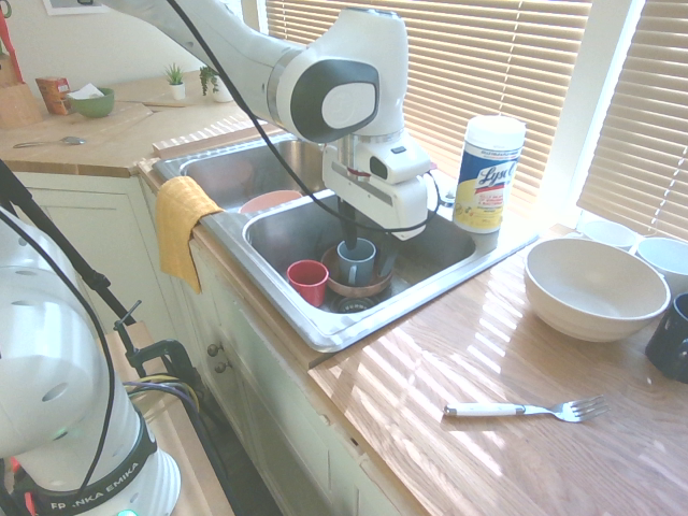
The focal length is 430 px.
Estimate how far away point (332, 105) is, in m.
0.43
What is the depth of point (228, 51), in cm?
45.9
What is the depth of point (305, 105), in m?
0.42
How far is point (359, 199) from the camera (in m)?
0.60
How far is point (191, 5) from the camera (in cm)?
40.7
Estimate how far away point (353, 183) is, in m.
0.60
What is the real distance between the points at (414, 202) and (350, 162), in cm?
9.6
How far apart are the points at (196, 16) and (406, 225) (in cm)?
31.6
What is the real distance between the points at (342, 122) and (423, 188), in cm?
13.9
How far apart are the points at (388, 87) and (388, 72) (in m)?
0.02
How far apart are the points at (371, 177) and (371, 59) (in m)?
0.14
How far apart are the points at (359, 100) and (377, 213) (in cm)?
16.9
